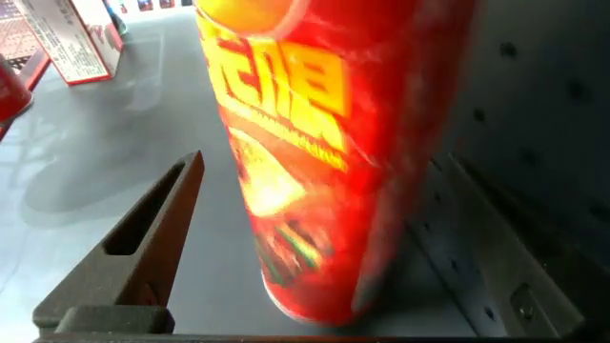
Q: Range to point (60, 165)?
A: 25.9cm
Q: Length of the straight line joining point (593, 199) and the can at (324, 144)?
A: 7.9cm
Q: Can you estimate how far point (60, 165) is from point (327, 221)?
A: 26.2cm
Q: Which object, the can at (324, 144) or point (371, 241), has more distance to the camera?
A: point (371, 241)
Q: Depth to point (327, 221), please.
A: 10.4cm
Q: What's the distance from my viewpoint to point (85, 276)?
A: 7.0cm
